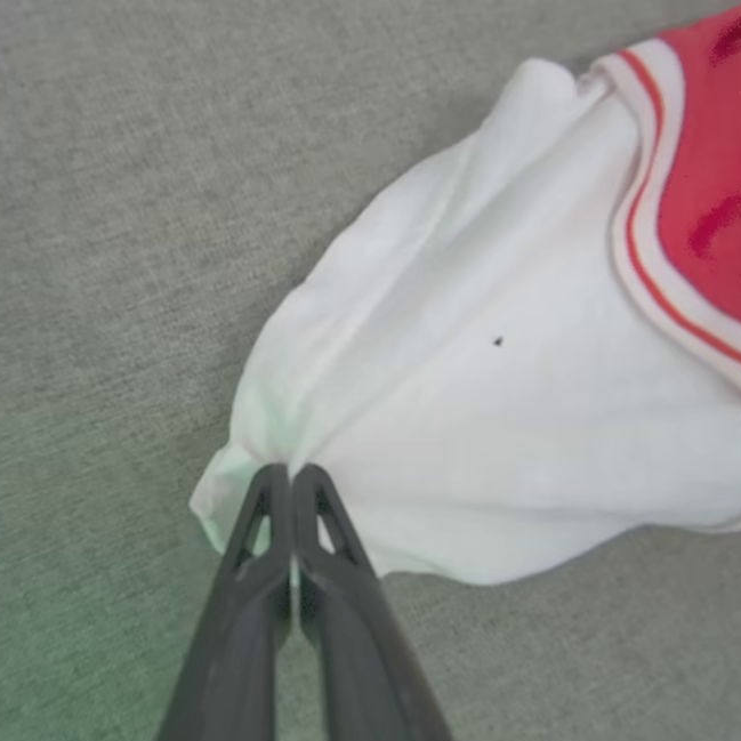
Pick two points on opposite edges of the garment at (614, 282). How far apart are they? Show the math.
True size ≈ 12.3 cm
Edge pixels: (574, 80), (662, 523)
Size in the image = √((662 - 574)² + (523 - 80)²) = 452 px
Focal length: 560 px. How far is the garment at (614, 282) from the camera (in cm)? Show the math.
Distance from the camera = focal length × true size / size in the image = 560 × 12.3 / 452 = 15.2 cm
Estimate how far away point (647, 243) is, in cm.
14.7
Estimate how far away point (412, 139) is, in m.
0.155
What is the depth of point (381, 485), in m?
0.121
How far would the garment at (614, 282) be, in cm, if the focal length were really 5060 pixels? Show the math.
Distance from the camera = focal length × true size / size in the image = 5060 × 12.3 / 452 = 137.7 cm
